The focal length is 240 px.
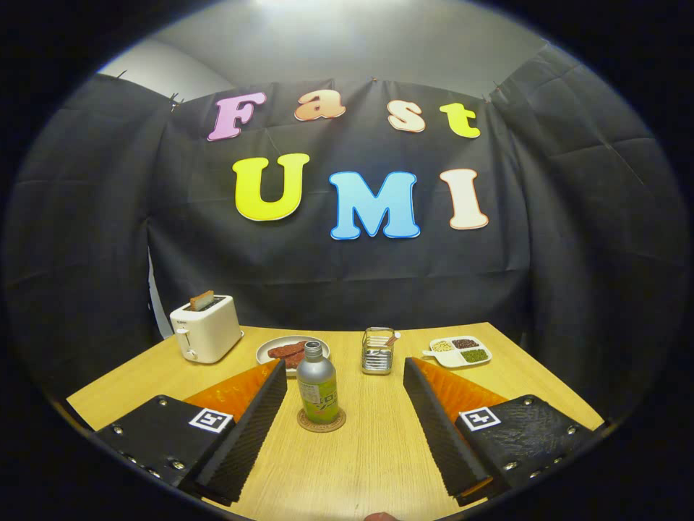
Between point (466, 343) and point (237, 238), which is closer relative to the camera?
point (466, 343)

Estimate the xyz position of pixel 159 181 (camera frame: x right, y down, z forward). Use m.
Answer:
(-0.989, -0.495, 0.890)

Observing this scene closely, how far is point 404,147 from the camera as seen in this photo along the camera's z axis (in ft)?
2.60

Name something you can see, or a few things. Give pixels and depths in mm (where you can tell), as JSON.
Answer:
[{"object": "grey plate", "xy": [290, 350], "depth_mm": 570}, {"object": "silver bottle", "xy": [316, 383], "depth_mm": 288}, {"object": "white toaster", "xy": [204, 329], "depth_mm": 507}, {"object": "white divided dish", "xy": [458, 352], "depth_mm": 503}, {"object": "wooden table", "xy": [371, 449]}, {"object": "round brown coaster", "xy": [309, 425], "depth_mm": 308}]

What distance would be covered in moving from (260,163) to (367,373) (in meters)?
0.93

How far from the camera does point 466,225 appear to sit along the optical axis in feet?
2.53

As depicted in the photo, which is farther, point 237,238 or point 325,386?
point 237,238

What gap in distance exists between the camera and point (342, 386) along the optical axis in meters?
0.43

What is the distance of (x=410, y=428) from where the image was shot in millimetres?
284

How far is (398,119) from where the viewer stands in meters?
0.79

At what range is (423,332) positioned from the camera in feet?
2.19

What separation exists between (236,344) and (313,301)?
1.119 feet

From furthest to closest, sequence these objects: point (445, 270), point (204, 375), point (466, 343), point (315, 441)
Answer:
point (445, 270) > point (466, 343) > point (204, 375) > point (315, 441)

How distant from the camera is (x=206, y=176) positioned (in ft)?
2.85

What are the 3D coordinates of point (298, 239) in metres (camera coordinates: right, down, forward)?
(-0.176, -0.087, 0.852)

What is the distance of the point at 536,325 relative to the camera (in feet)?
2.05

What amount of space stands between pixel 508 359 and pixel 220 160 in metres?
1.32

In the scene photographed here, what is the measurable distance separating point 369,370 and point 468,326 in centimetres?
40.2
